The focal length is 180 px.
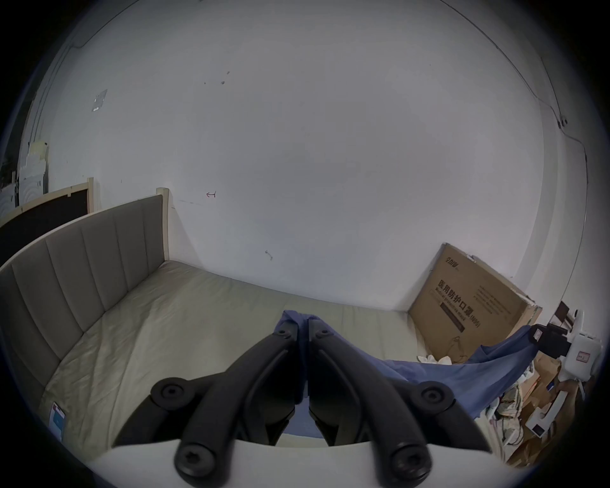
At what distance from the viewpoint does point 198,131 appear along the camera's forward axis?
0.64 m

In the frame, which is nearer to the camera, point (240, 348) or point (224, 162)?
point (240, 348)

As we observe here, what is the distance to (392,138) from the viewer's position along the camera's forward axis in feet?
2.15

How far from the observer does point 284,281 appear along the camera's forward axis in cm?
91.2

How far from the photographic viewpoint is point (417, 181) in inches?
28.46

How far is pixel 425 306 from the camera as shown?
868 millimetres

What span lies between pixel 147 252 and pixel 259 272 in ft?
1.90

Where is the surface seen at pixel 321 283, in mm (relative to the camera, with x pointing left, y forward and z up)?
(-86, 917, -200)

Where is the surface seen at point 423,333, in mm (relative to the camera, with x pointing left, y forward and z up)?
(-674, 809, -508)

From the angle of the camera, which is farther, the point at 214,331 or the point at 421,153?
the point at 421,153

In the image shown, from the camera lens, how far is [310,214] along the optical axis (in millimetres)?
789

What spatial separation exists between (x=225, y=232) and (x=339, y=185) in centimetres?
57.5

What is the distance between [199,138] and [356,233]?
2.852ft

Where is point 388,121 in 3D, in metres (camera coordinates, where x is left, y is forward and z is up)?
(-0.370, 0.625, 0.550)

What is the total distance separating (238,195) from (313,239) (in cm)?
39.7

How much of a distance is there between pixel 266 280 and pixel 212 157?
2.160 feet

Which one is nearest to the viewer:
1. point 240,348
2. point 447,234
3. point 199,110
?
point 240,348

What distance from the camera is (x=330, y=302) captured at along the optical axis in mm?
919

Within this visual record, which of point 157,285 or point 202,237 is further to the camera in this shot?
point 202,237

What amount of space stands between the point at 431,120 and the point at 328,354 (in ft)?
3.42

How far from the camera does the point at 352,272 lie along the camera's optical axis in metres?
0.89

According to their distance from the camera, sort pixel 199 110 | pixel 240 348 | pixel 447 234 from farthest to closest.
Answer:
pixel 447 234, pixel 199 110, pixel 240 348

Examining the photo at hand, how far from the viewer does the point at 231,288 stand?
2.622 ft
